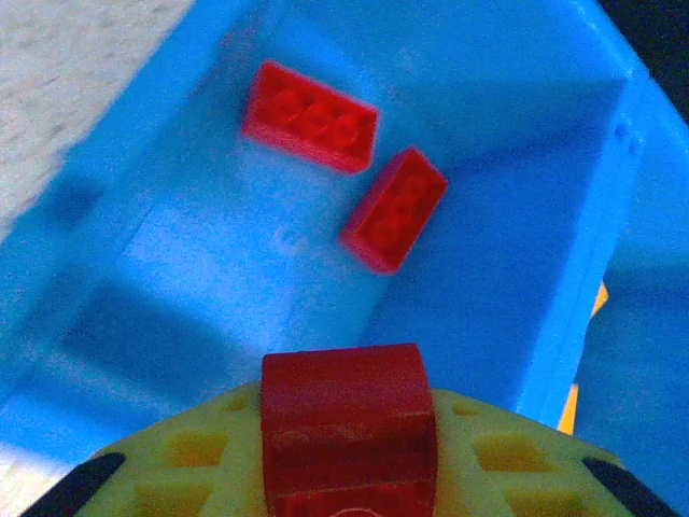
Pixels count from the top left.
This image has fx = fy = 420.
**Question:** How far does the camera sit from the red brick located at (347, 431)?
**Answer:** It's about 7.2 centimetres away.

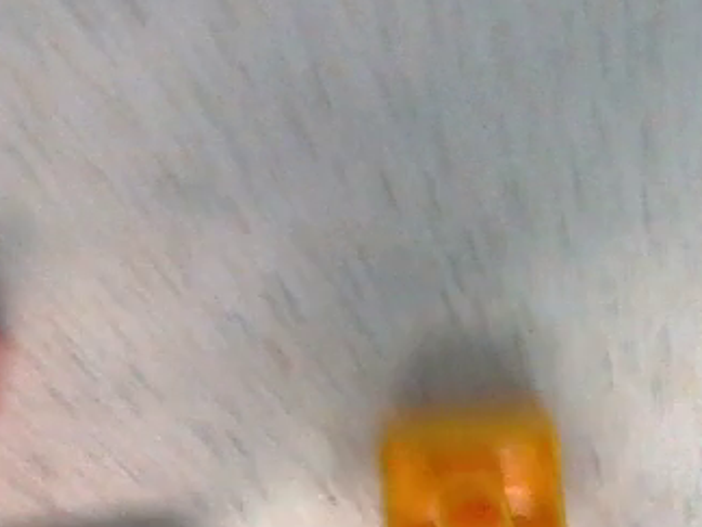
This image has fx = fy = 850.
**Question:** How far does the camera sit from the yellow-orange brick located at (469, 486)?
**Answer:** It's about 15.7 centimetres away.

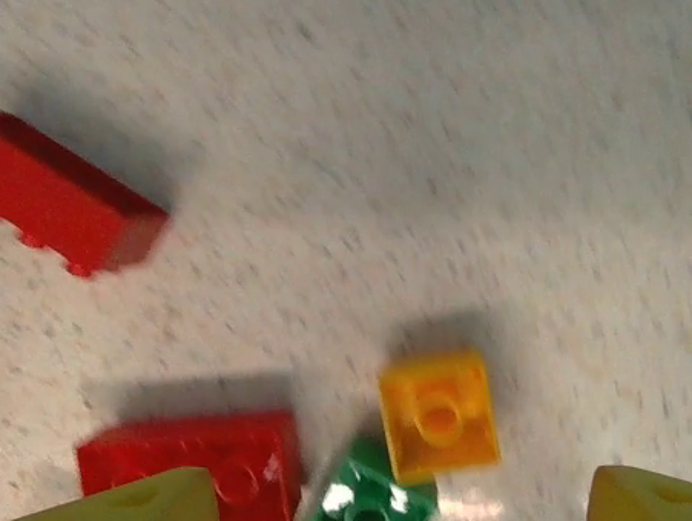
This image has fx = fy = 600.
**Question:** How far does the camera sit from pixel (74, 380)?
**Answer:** It's about 20.9 centimetres away.

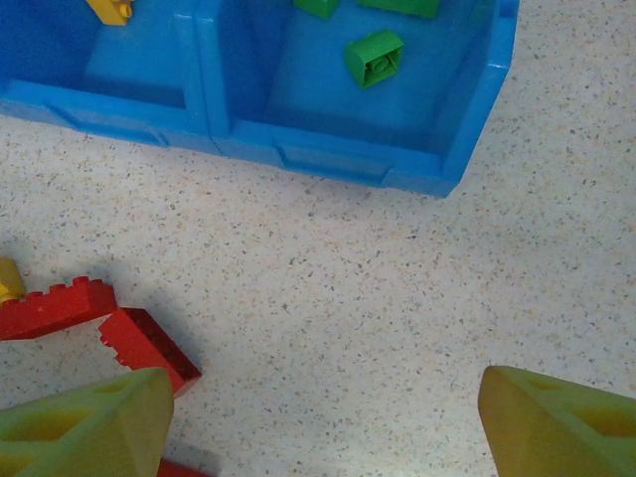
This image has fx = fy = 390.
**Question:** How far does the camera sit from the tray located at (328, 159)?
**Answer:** It's about 24.1 centimetres away.

